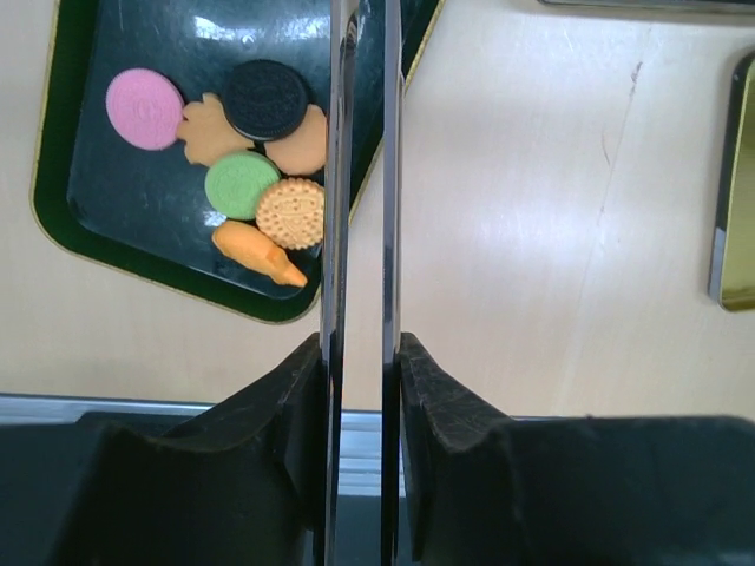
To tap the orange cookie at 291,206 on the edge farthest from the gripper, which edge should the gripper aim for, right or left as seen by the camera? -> left
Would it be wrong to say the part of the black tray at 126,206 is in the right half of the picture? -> yes
